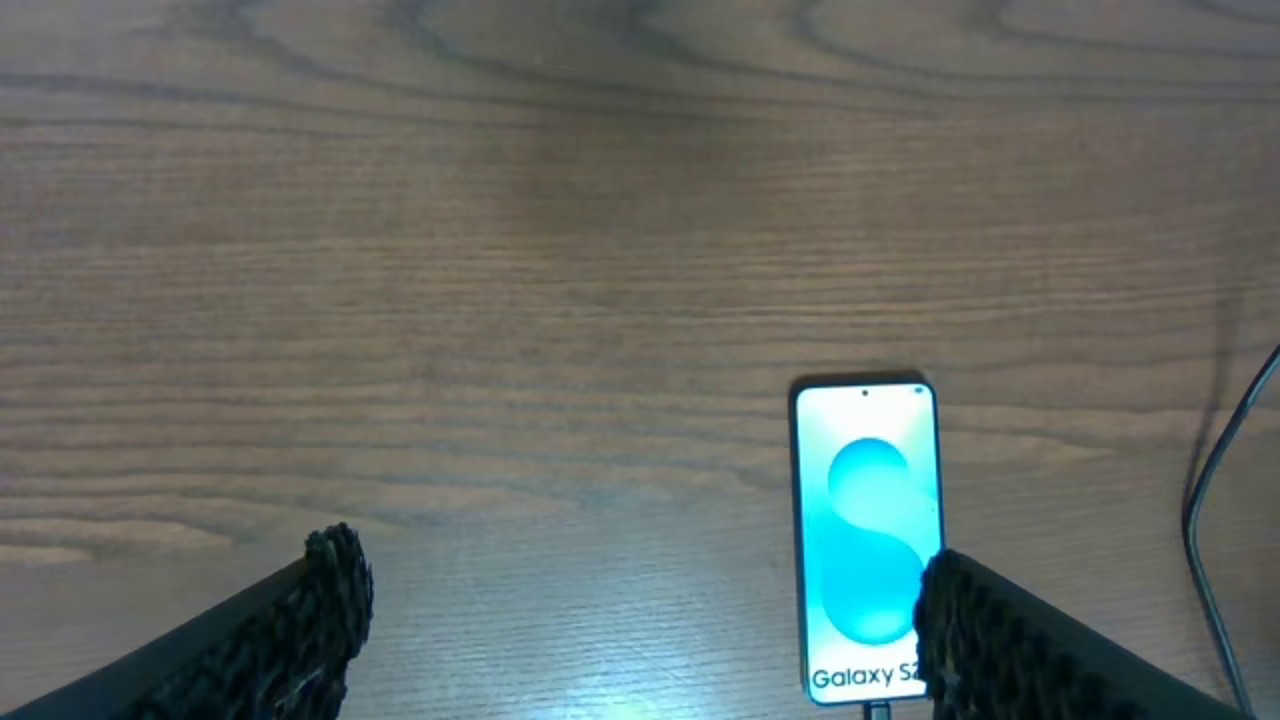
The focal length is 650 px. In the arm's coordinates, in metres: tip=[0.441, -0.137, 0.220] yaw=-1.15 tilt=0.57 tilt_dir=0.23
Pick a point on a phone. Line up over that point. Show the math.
Phone: at (865, 417)
Going straight down, the gripper lands at: (583, 474)
Error right in the image ≈ 0.140 m
Error up in the image ≈ 0.031 m
Image right, in the arm's axes = (cos(yaw), sin(yaw)) = (cos(-1.15), sin(-1.15)) = (0.408, -0.913)
Image up, in the arm's axes = (-sin(yaw), cos(yaw)) = (0.913, 0.408)
Move = error right × image right + error up × image up = 0.140 × (0.408, -0.913) + 0.031 × (0.913, 0.408) = (0.085, -0.115) m
Goal = tip + move = (0.441, -0.137) + (0.085, -0.115) = (0.526, -0.252) m
Length of the move = √(0.085² + (-0.115)²) = 0.143 m
Already lined up (within 0.02 m)? 0.143 ≥ 0.02, so no
